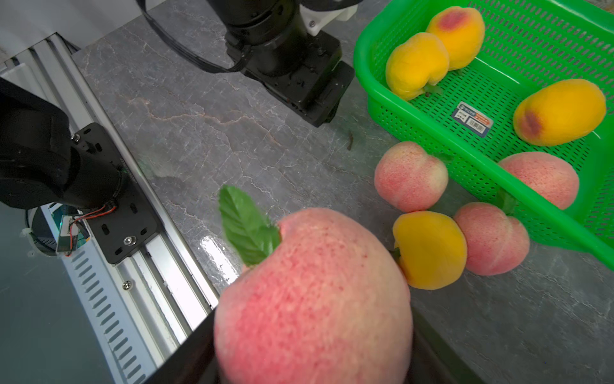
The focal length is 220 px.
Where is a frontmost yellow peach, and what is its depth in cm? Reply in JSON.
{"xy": [416, 66], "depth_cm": 27.9}
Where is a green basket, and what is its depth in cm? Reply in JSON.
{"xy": [548, 42], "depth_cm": 29.0}
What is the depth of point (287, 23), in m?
0.17
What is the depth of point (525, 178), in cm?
24.2
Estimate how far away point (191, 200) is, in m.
0.31
